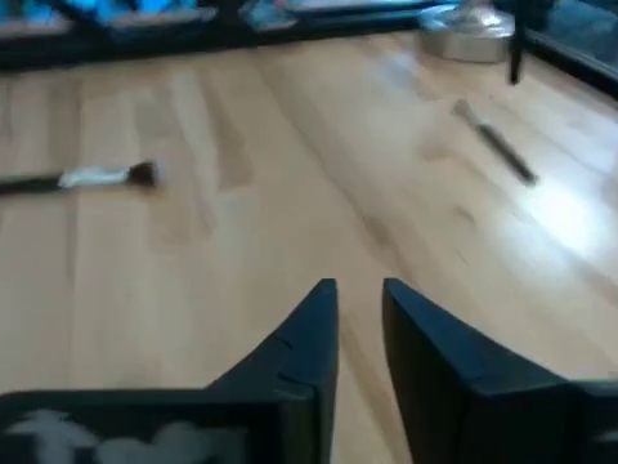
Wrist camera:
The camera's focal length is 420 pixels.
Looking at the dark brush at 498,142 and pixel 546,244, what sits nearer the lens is pixel 546,244.
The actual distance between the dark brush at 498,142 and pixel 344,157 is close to 143 mm.
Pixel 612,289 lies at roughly 249 mm from the camera.
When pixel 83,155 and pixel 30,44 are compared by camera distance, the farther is pixel 30,44.
